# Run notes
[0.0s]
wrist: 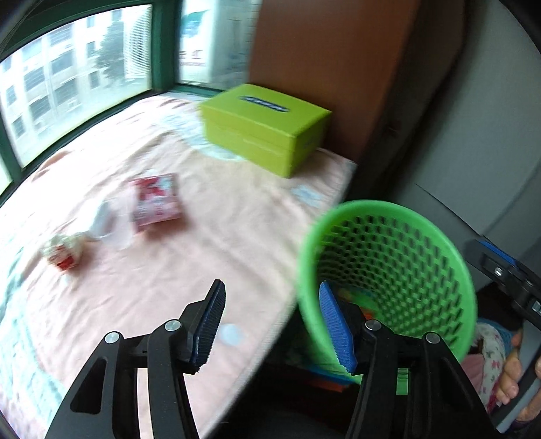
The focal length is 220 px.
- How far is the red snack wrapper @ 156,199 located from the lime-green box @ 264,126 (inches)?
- ~7.6in
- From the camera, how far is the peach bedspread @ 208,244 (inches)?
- ~10.3in
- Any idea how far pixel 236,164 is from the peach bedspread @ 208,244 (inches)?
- ~6.7in
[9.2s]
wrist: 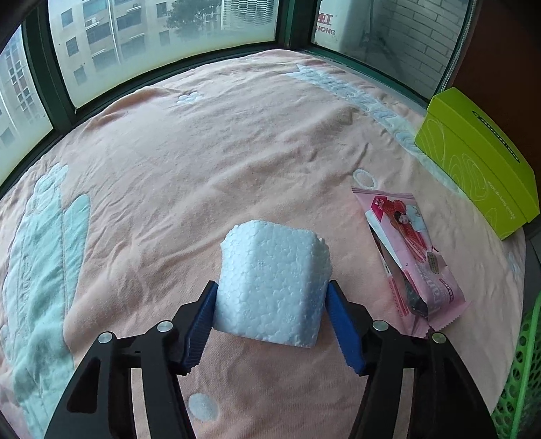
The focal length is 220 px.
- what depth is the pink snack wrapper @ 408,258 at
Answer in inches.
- ~4.8in
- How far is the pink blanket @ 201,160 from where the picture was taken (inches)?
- ~7.7in
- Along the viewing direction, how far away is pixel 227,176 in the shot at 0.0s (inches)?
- ~13.7in
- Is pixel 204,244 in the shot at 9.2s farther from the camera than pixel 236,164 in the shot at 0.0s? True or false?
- false
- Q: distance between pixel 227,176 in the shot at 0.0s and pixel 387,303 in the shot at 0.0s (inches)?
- ~15.9in
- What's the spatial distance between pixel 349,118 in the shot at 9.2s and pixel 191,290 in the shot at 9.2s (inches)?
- ~10.8in
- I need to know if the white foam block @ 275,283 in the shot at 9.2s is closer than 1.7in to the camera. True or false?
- false
